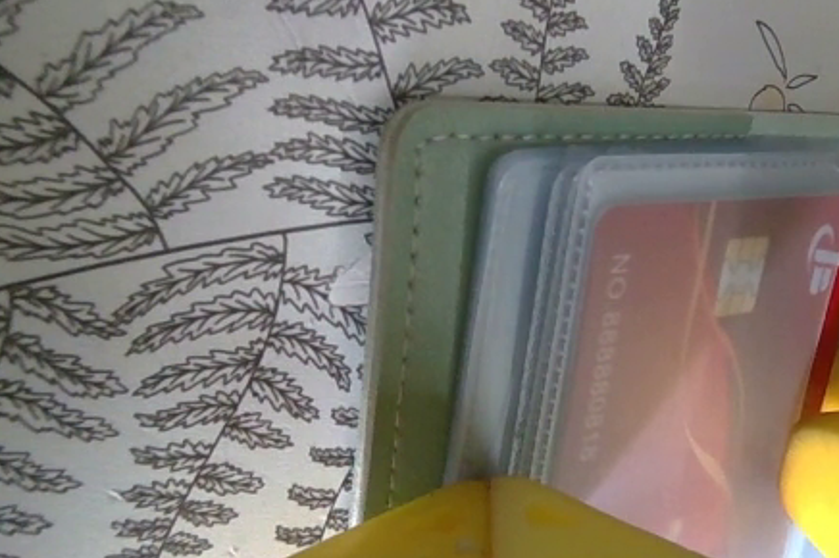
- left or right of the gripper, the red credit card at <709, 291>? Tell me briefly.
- Should be right.
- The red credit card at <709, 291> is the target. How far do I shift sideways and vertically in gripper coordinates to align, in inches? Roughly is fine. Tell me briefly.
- Go 1 in to the right and 1 in up.
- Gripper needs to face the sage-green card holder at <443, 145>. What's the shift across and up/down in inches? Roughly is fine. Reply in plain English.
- 0 in to the left and 2 in up to line up with the sage-green card holder at <443, 145>.
